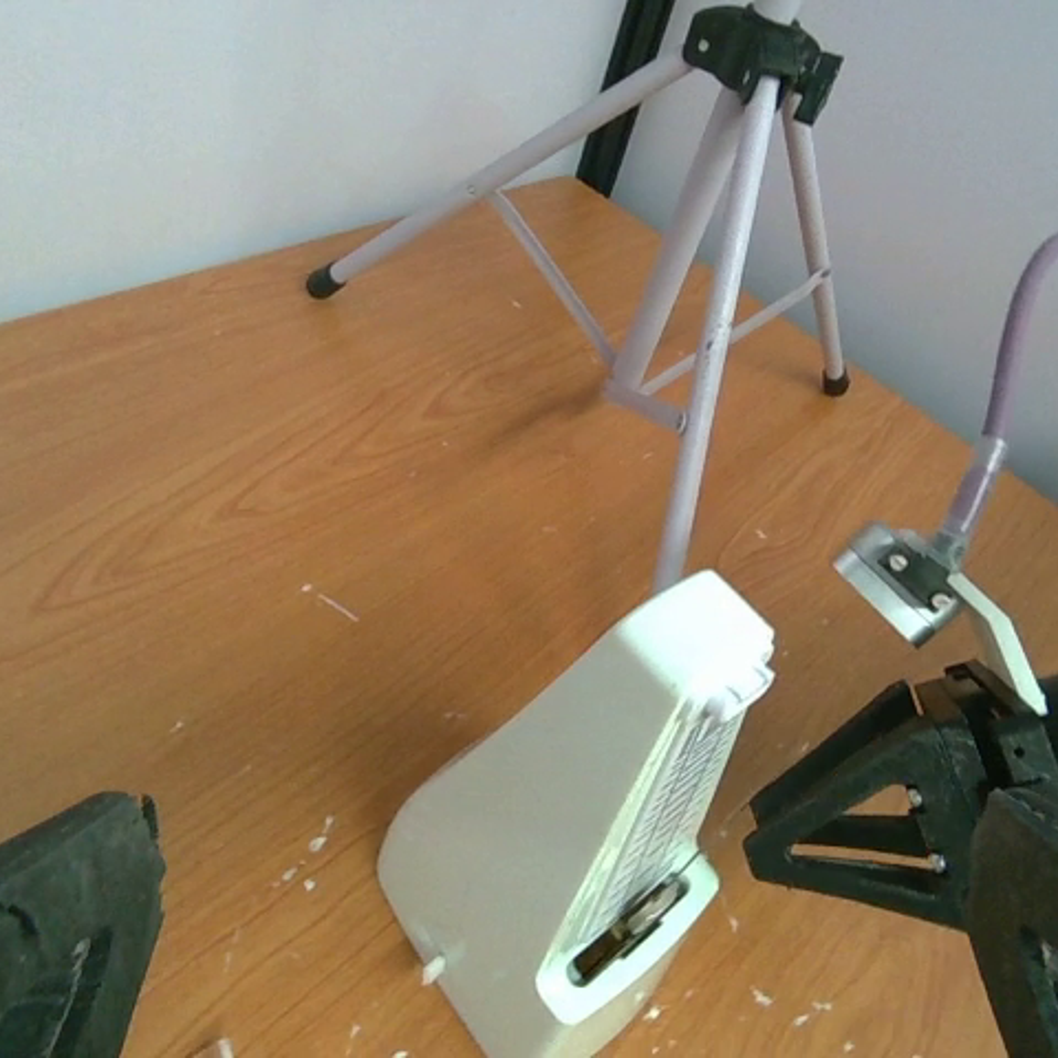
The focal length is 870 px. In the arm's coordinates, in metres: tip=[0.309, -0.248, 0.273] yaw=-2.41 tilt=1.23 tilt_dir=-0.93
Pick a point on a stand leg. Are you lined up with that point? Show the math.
Stand leg: pixel (671, 67)
Going straight down, the gripper lands: below the picture
Offset right in the picture ~ 0.062 m
Offset up in the picture ~ 0.396 m
Picture right, in the arm's axes = (cos(yaw), sin(yaw)) = (cos(-2.41), sin(-2.41)) = (-0.744, -0.668)
Picture up, in the arm's axes = (-sin(yaw), cos(yaw)) = (0.668, -0.744)
Move = offset right * picture right + offset up * picture up = 0.062 * (-0.744, -0.668) + 0.396 * (0.668, -0.744) = (0.218, -0.336) m
New position = tip + move = (0.309, -0.248) + (0.218, -0.336) = (0.527, -0.584) m
Length of the move = sqrt(0.218**2 + (-0.336)**2) = 0.401 m
Lined up (within 0.02 m)? 0.401 >= 0.02, so no
